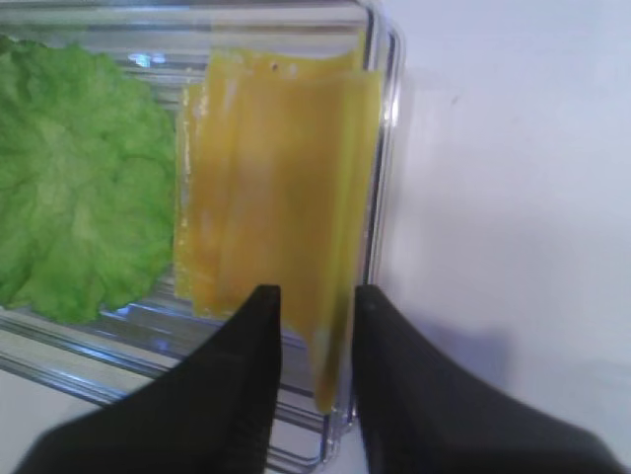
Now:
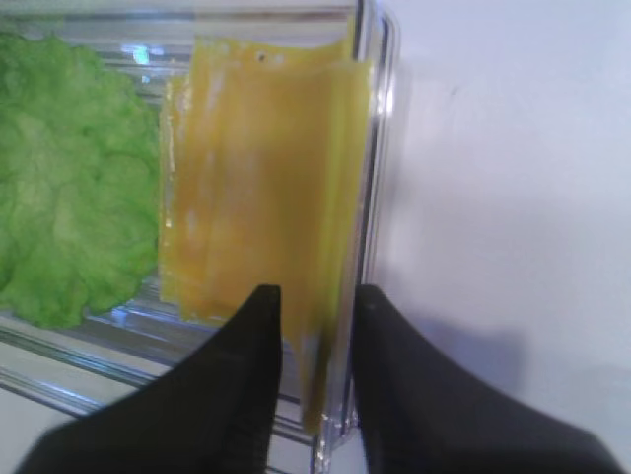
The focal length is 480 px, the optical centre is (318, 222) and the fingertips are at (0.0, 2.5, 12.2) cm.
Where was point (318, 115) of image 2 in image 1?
[330, 120]
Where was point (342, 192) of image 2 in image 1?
[352, 192]
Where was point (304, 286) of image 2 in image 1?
[315, 284]
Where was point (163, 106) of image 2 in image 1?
[179, 111]
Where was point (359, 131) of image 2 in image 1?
[369, 137]
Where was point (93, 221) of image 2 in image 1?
[110, 221]
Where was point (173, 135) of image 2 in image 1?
[189, 140]
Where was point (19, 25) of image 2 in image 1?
[41, 34]
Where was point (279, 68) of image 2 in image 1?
[292, 77]
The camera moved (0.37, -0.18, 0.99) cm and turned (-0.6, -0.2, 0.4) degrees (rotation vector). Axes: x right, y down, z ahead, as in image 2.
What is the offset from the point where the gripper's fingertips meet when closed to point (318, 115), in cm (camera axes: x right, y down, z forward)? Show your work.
Match in image 1: (330, 120)
Lens distortion: small
Corrected for the turn = (330, 120) rotated by (0.6, 0.2, -0.4) degrees = (331, 115)
Disparity in x = 331 - 318 = 13 px
Pixels from centre = 331 - 318 = 13 px
Depth = (focal length * move right - pixels from centre * move ahead) / disparity = (480 * 0.37 - 13 * 0.99) / 13 = (177.6 - 12.87) / 13 = 164.73 / 13 = 12.7 cm
Right of the camera = (x - centre x) * depth / focal length = (318 - 318) * 12.7 / 480 = 0.0 cm
Down from the camera = (y - centre y) * depth / focal length = (115 - 222) * 12.7 / 480 = -2.8 cm
Offset = (right, down, depth) - fingertips = (0.0, -2.8, 12.7) - (0.0, 2.5, 12.2) = (0.0, -5.3, 0.5) cm
Is that point where the fingertips would close? no
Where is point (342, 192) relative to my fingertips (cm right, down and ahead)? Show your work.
Match in image 1: (352, 192)
Lens distortion: small, but the point shifts too little to triangulate reliably
Estimated depth: about 12.4 cm
Right of the camera = (x - centre x) * depth / focal length = (342 - 318) * 12.4 / 480 = 0.6 cm
Down from the camera = (y - centre y) * depth / focal length = (192 - 222) * 12.4 / 480 = -0.8 cm
Offset = (right, down, depth) - fingertips = (0.6, -0.8, 12.4) - (0.0, 2.5, 12.2) = (0.6, -3.3, 0.2) cm
Is that point where the fingertips would close? no
